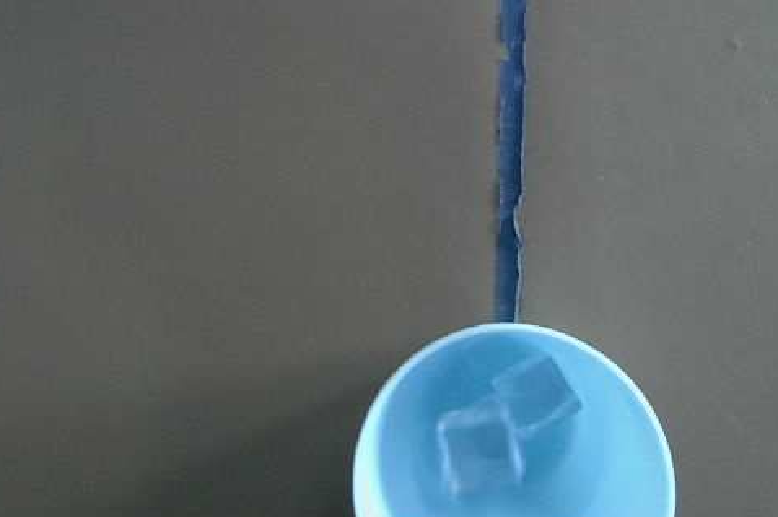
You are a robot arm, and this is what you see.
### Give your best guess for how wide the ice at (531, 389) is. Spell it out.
twenty-four millimetres

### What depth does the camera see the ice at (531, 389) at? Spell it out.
two hundred fifty-three millimetres

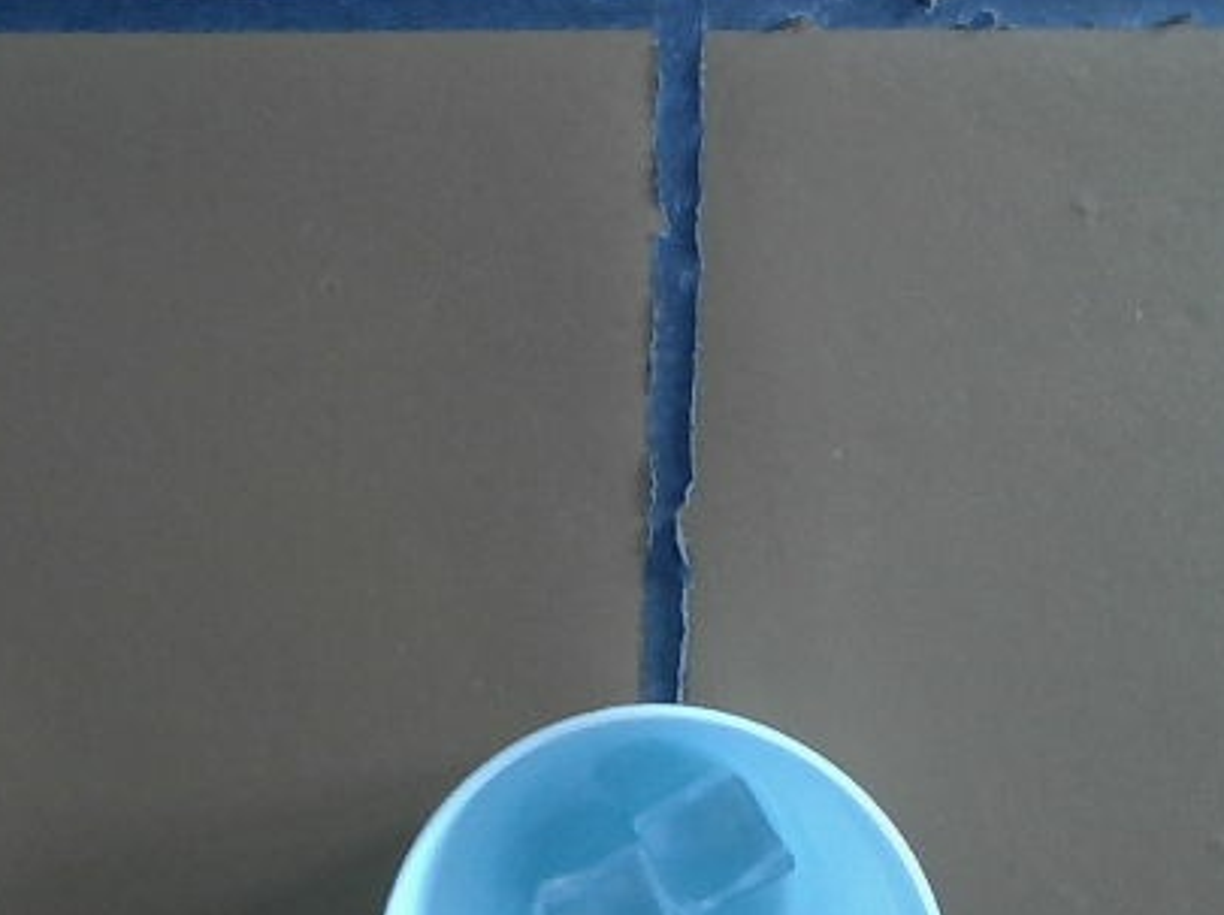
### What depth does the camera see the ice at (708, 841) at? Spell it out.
two hundred fifty-nine millimetres

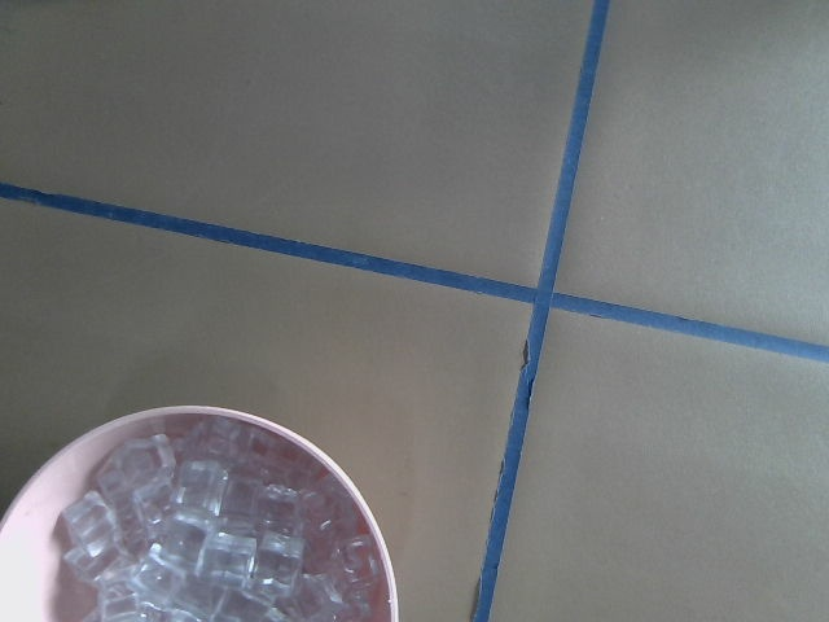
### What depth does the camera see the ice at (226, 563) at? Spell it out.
three hundred nineteen millimetres

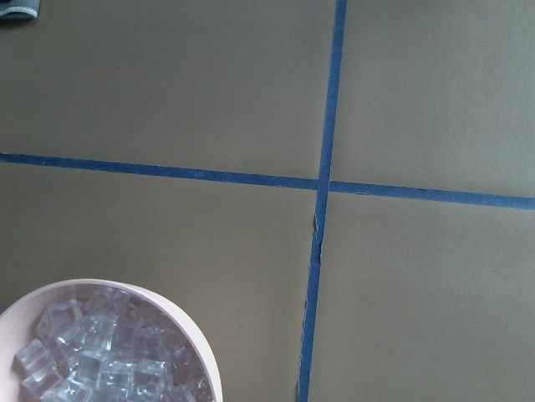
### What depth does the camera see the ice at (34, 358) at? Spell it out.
three hundred twenty-eight millimetres

